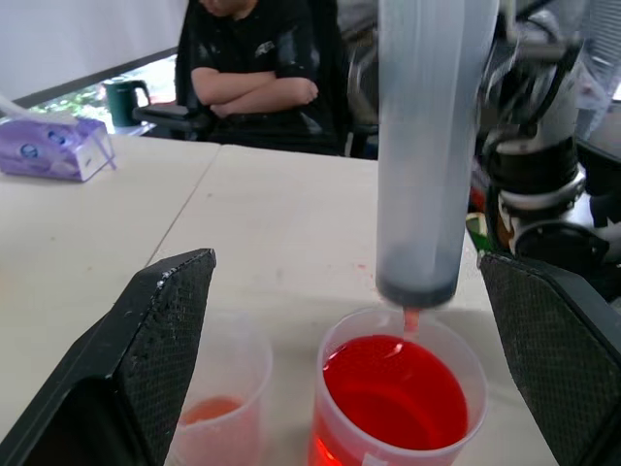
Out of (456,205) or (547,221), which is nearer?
(456,205)

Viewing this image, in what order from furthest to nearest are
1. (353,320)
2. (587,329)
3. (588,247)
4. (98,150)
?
(98,150)
(588,247)
(353,320)
(587,329)

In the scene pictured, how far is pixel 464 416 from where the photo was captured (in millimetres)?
208

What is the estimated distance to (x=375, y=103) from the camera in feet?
0.563

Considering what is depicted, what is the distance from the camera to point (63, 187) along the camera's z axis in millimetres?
539

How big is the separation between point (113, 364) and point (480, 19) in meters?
0.167

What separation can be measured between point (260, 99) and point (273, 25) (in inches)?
7.67

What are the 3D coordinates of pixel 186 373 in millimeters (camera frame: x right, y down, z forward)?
(-25, 28, 79)

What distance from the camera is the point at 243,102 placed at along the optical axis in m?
1.081

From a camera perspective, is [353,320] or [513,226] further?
[513,226]

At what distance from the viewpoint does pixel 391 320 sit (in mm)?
243

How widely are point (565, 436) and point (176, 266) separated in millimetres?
80

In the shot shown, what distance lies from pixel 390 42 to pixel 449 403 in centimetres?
19.6

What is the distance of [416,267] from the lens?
0.210 metres

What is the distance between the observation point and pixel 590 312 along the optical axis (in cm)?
6.5

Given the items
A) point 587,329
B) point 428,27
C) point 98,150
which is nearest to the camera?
point 587,329

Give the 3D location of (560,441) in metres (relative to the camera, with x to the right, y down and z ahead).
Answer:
(0.045, 0.037, 0.068)

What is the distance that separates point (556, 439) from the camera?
69 mm

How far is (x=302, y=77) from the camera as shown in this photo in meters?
1.034

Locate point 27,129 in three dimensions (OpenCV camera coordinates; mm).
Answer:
(-395, -152, 528)

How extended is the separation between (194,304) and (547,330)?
0.239ft

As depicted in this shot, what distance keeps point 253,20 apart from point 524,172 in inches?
37.76

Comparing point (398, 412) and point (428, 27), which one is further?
point (398, 412)
